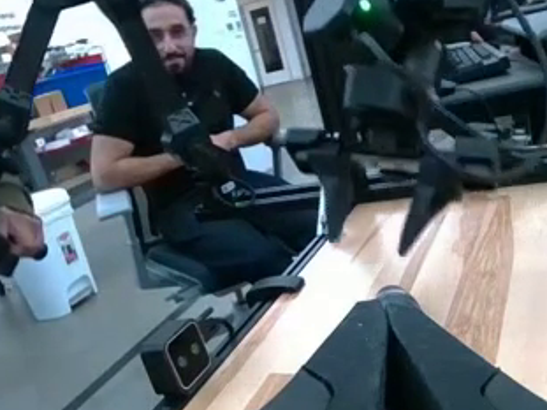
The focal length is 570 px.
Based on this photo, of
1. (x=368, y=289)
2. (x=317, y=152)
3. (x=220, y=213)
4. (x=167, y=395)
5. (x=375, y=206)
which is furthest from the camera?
(x=220, y=213)

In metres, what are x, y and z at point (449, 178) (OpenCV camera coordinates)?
(0.144, -0.022, 0.456)

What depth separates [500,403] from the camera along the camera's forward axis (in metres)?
0.06

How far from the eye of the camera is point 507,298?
1.518 ft

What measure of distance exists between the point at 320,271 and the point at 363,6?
283 millimetres

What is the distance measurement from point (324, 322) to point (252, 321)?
0.08 m

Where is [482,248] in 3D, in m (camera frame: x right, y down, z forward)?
(0.213, 0.045, 0.561)

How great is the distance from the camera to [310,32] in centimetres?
48.7

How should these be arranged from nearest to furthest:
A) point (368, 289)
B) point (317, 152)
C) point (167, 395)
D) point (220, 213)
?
point (167, 395), point (317, 152), point (368, 289), point (220, 213)

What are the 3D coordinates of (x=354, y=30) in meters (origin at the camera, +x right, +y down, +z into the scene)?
(0.068, -0.145, 0.476)

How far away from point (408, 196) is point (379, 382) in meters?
0.73

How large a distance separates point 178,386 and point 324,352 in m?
0.39

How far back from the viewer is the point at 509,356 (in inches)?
15.29

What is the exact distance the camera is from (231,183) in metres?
0.93

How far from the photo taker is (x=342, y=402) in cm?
6.4

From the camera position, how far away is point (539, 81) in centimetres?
101.4

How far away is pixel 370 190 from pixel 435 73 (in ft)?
1.08

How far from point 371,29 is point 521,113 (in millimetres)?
682

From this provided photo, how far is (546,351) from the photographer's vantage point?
0.38 m

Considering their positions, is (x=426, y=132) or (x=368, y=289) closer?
(x=426, y=132)

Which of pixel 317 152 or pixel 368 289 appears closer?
pixel 317 152

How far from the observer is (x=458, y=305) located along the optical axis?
1.564ft

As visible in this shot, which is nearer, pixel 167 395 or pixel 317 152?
pixel 167 395
